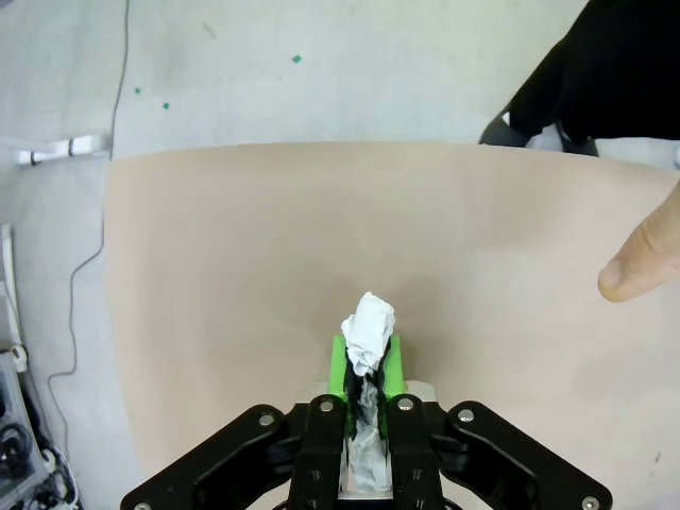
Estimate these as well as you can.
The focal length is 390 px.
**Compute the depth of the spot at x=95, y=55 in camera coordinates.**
41.4 inches

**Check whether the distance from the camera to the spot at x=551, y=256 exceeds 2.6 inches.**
Yes

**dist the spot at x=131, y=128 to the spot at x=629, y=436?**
52.9 inches

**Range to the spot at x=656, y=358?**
5.9 inches

